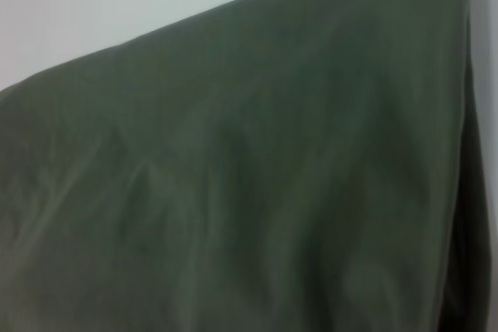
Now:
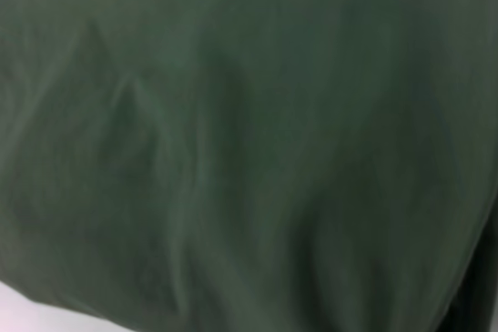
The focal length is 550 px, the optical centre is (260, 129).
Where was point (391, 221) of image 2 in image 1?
out of view
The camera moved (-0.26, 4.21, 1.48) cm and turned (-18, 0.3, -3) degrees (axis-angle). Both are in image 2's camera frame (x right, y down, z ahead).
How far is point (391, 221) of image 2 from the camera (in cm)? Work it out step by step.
Same point in image 1: out of view, so can't triangulate
Depth by eye ≈ 21.1 cm
